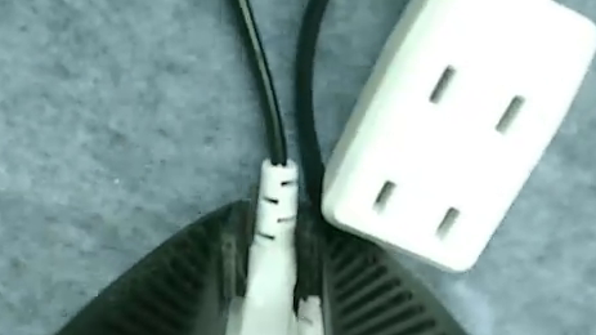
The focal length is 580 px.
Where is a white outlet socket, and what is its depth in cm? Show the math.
Position in the image: (458, 151)
Edge pixels: (379, 54), (551, 140)
Size in the image = sqrt((551 - 379)^2 + (140 - 54)^2) = 192 px
Physical size: about 3.1 cm
Distance from the camera = focal length * physical size / size in the image = 580 * 3.1 / 192 = 9.4 cm
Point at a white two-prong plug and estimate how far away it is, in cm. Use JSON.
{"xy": [272, 298], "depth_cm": 11.5}
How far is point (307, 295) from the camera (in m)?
0.116
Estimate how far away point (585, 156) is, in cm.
11.8
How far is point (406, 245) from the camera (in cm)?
10.2
